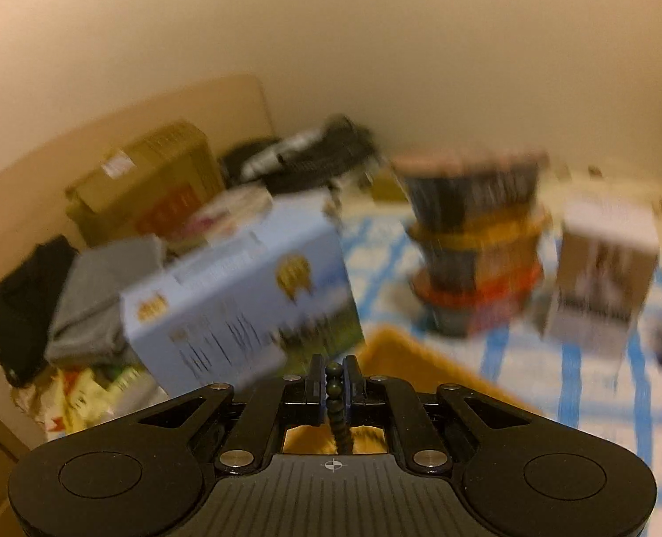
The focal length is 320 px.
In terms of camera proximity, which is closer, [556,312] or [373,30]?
[556,312]

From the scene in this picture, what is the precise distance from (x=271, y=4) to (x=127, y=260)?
1203 mm

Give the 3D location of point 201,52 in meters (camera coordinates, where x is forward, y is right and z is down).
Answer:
(1.064, -0.525, -0.893)

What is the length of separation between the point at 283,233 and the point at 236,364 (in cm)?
16.6

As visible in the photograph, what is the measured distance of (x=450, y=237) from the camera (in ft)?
1.190

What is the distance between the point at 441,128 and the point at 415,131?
103mm

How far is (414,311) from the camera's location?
20.35 inches

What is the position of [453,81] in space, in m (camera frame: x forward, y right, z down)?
(0.927, 0.408, -0.635)

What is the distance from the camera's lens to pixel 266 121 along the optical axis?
53.92 inches

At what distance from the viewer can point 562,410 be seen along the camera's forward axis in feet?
0.961

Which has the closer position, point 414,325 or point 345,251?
point 414,325

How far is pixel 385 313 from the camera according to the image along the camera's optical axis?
531mm

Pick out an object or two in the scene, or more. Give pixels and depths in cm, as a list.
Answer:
- milk carton [245, 296]: 35.0 cm

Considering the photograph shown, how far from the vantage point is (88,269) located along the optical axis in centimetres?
46.2

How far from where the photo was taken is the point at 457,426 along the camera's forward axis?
69 millimetres

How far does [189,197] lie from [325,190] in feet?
1.260

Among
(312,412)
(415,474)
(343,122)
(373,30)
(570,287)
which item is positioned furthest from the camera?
(343,122)

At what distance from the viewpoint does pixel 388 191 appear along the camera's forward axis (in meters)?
0.924
